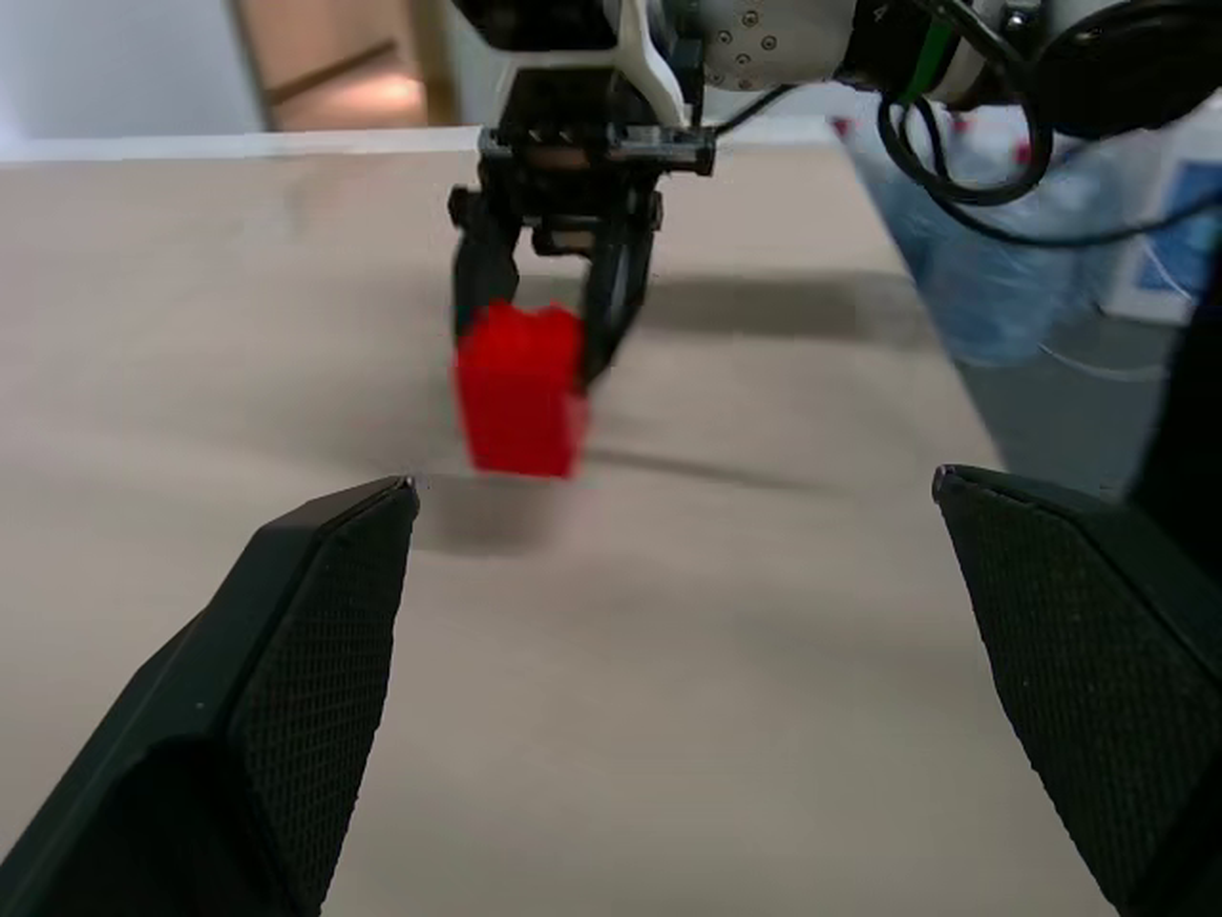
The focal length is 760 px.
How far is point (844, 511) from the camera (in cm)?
23.9
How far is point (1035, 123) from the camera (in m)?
0.283
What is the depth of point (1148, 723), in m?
0.063
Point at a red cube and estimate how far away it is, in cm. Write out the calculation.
Pixel: (516, 363)
Opposite edges: (521, 310), (521, 474)
Size in the image = 474 - 310 = 164 px
Actual size ≈ 4.9 cm
Distance = focal length * actual size / size in the image = 760 * 4.9 / 164 = 22.7 cm
